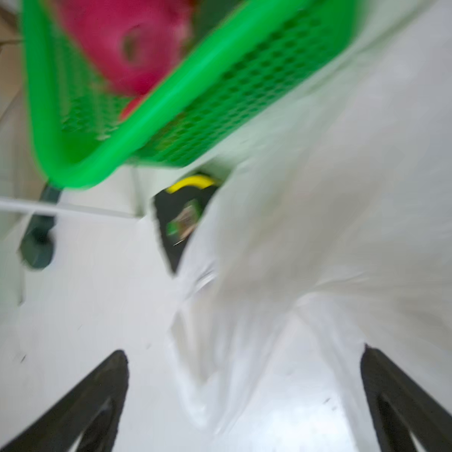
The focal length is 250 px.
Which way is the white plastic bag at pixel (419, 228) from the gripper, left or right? right
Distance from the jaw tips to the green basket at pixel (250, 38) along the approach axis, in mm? roughly 65 millimetres
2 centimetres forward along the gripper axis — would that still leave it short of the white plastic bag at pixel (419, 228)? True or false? true
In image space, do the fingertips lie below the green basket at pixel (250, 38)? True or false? true
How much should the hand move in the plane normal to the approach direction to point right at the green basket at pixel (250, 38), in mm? right: 3 millimetres, up: 103 millimetres
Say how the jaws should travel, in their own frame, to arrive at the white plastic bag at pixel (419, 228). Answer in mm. right: 96 millimetres, up: 21 millimetres, forward: 59 millimetres
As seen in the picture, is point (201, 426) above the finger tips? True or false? false
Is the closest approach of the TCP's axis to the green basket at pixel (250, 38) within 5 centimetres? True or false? false
